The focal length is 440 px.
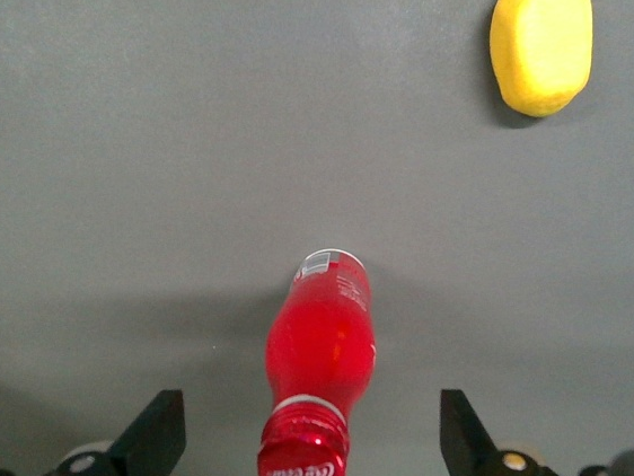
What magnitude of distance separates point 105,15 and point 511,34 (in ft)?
0.820

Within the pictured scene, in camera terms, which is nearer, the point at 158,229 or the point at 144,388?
the point at 158,229

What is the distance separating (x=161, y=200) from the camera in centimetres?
30.3

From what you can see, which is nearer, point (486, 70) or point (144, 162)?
point (486, 70)

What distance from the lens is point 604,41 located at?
0.272 m

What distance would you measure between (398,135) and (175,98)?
14.9 cm

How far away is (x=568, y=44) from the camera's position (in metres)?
0.240

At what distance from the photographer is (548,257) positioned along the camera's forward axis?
0.981 feet

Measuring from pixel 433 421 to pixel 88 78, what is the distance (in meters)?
0.344

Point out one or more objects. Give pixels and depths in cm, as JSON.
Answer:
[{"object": "small red-capped coke bottle", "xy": [318, 367], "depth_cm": 15.5}]

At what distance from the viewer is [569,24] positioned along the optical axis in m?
0.238

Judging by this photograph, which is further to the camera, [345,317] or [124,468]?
[345,317]

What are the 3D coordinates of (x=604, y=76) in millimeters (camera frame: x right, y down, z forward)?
(187, -106, 275)

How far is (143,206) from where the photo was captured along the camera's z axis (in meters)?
0.305

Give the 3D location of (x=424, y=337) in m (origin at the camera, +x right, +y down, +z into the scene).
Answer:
(0.079, 0.073, 0.314)

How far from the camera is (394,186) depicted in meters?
0.295

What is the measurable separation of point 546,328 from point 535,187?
104 millimetres

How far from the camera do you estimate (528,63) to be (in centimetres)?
24.5
